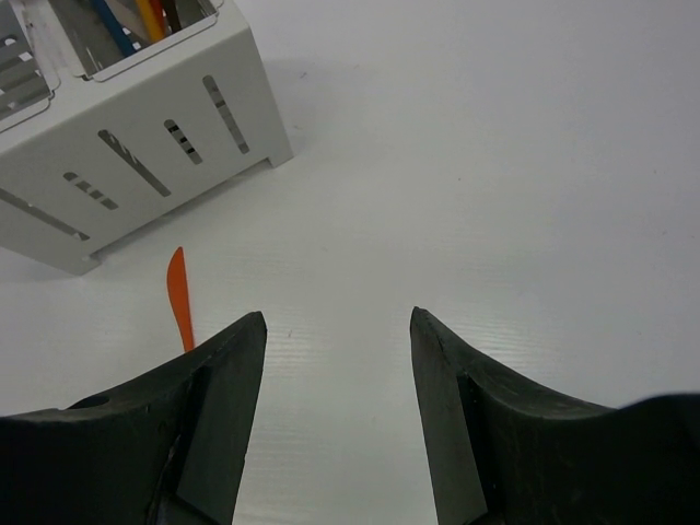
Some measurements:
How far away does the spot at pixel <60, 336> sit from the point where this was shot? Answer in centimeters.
Maybe 31.0 centimeters.

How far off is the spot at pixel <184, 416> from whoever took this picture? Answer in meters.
The depth is 0.079 meters.

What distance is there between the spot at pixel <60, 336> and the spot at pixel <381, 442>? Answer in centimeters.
That's roughly 24.1 centimeters.

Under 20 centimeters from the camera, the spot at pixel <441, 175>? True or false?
False.

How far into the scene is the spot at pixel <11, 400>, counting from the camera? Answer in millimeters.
Around 299 millimeters.

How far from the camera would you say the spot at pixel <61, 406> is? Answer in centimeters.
About 29.6 centimeters from the camera.

